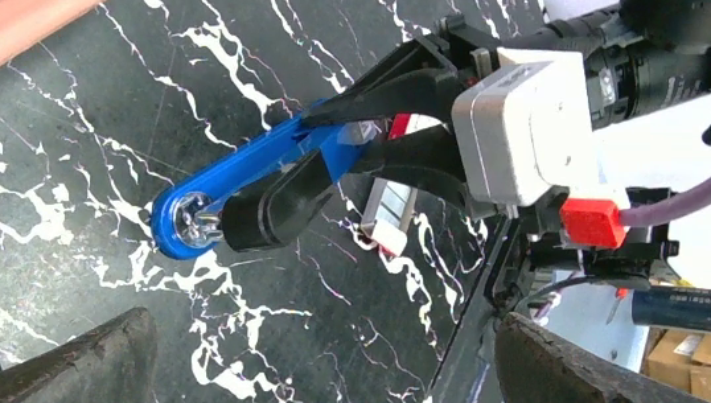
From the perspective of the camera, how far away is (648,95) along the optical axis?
0.275m

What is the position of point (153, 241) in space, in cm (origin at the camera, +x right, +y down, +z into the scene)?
(-9.9, 2.0, 27.5)

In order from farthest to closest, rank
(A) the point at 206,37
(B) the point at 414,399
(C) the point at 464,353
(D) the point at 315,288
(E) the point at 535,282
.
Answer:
1. (E) the point at 535,282
2. (C) the point at 464,353
3. (B) the point at 414,399
4. (D) the point at 315,288
5. (A) the point at 206,37

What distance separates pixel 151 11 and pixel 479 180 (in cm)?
18.0

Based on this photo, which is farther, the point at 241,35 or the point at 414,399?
the point at 414,399

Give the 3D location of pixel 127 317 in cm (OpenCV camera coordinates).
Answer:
(-5.3, 2.7, 12.9)

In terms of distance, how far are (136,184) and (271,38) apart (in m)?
0.125

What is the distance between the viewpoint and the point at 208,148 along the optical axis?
302 millimetres

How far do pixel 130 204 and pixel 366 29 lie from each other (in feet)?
0.722

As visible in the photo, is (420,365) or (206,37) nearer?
(206,37)

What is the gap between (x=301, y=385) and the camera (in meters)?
0.350

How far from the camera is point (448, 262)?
0.491 m

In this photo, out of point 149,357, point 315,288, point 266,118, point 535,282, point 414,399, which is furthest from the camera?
point 535,282

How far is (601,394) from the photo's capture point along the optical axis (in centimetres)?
9.0

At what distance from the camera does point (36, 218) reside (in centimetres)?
23.3

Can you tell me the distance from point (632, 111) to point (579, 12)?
49.2 cm

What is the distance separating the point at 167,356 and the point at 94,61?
14.3 centimetres

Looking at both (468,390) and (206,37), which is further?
(468,390)

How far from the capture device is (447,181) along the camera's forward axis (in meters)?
0.281

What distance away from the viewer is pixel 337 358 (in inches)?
14.86

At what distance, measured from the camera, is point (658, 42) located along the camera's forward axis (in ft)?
0.823

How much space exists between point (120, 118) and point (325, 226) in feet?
0.493

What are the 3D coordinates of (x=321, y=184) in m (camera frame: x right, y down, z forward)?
(-0.016, -0.008, 0.276)
